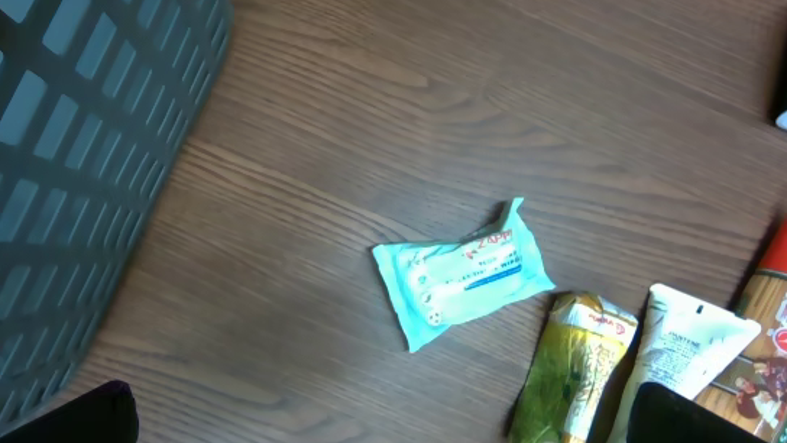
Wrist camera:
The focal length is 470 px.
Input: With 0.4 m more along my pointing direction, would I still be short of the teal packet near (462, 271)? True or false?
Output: False.
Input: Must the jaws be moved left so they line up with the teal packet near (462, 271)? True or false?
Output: False.
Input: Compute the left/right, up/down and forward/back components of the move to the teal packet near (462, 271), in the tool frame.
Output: Right: 0.064 m, down: 0.100 m, forward: 0.235 m.
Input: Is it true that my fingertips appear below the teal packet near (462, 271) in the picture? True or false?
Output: True.
